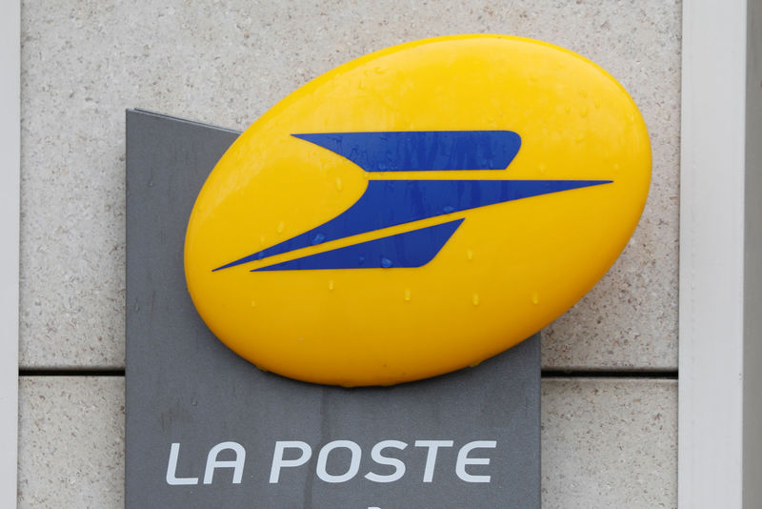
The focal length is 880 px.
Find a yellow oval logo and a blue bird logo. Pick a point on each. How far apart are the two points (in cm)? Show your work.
Yellow oval logo: pixel (417, 211), depth ≈ 87.1 cm
Blue bird logo: pixel (408, 196), depth ≈ 87.2 cm
Gap across the image ≈ 1.7 cm
Depth gap = 87.2 - 87.1 = 0.1 cm
Total distance = √(gap across the image² + depth gap²) = √(1.7² + 0.1²) = 1.7 cm
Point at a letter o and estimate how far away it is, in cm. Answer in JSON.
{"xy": [351, 463], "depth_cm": 92.4}
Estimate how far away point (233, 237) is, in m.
0.889
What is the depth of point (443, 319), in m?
0.878
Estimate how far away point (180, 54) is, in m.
1.005
